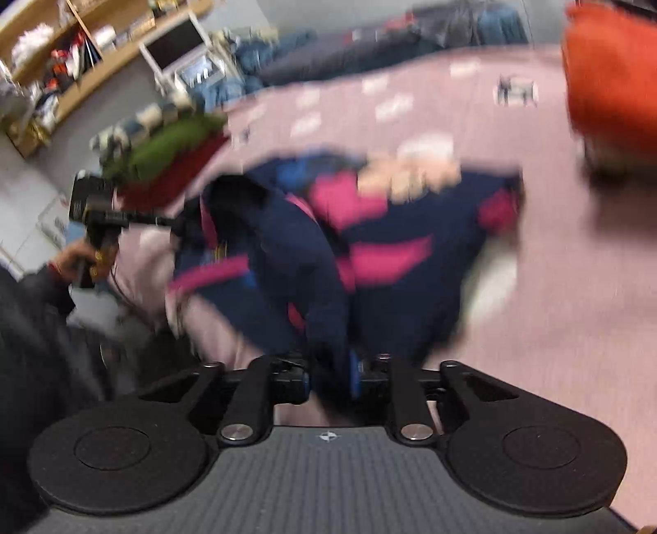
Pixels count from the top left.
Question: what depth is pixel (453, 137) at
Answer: 0.322 m.

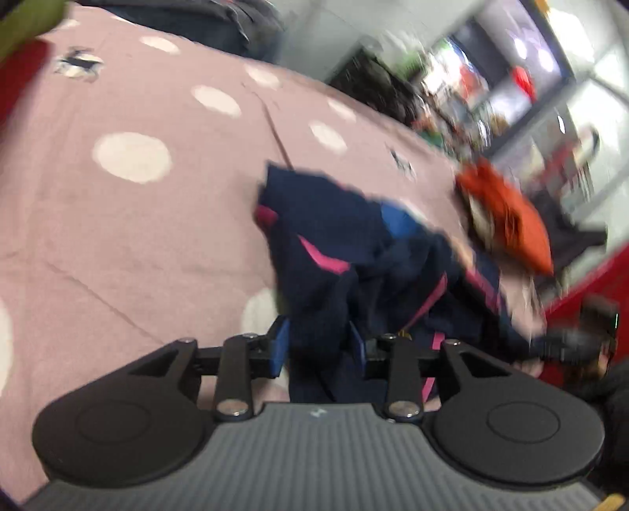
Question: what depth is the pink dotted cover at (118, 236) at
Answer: 0.137 m.

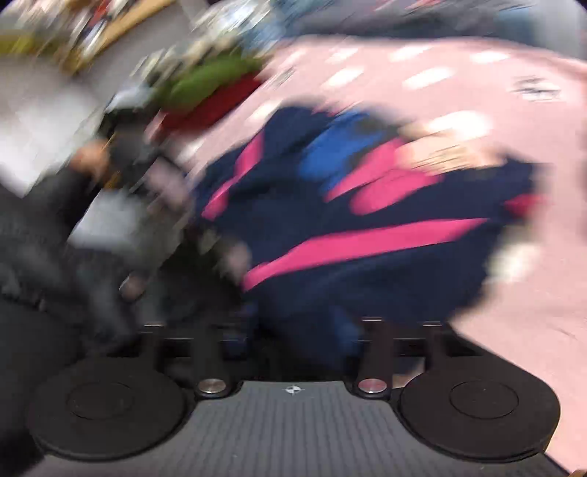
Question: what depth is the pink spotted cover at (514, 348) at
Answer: 0.127 m.

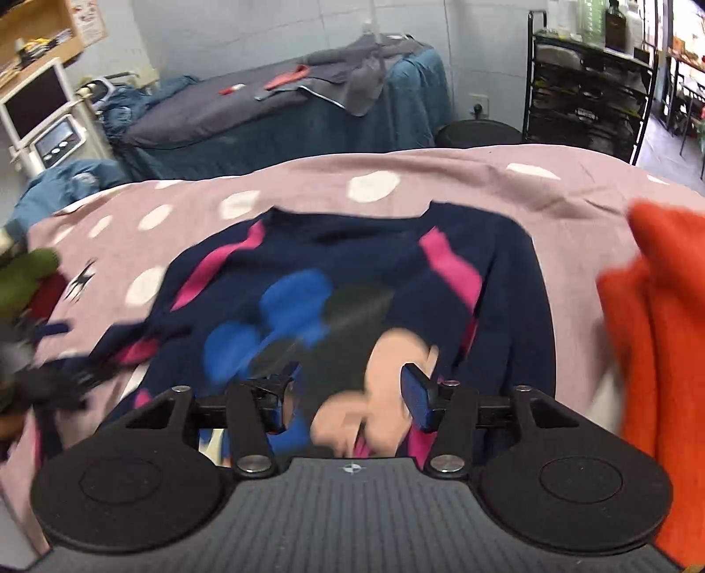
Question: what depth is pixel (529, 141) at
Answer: 0.808 m.

